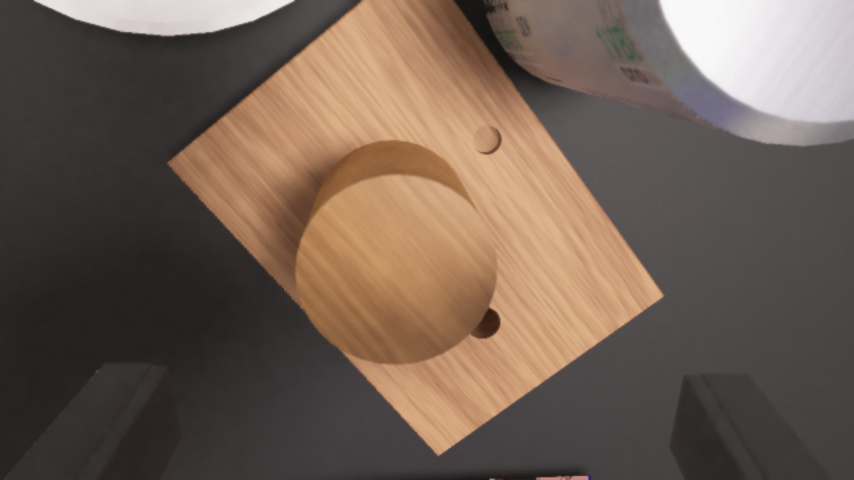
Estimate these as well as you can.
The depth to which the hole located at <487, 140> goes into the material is 5mm.
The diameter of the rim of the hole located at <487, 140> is 9mm.
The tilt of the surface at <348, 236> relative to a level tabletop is 0°.
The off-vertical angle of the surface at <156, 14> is 27°.
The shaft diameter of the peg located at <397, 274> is 46mm.
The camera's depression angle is 72°.
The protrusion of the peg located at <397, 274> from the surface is 51mm.
